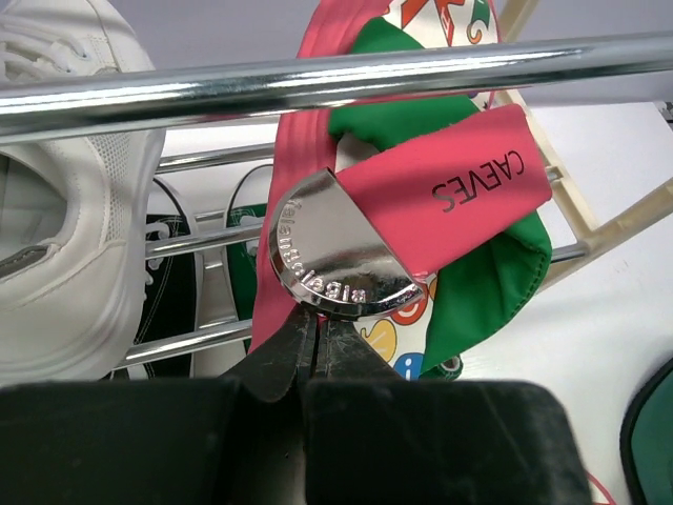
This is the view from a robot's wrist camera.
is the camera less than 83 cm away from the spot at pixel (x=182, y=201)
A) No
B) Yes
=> B)
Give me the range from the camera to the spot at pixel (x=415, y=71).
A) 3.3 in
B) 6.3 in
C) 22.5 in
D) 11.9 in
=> A)
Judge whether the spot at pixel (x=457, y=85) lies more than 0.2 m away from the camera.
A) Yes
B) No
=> B)
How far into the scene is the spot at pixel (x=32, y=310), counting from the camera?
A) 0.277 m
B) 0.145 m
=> B)
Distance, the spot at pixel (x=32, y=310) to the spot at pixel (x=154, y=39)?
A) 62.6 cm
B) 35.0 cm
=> B)
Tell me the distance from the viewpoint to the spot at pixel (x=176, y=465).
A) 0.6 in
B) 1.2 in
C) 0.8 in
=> B)
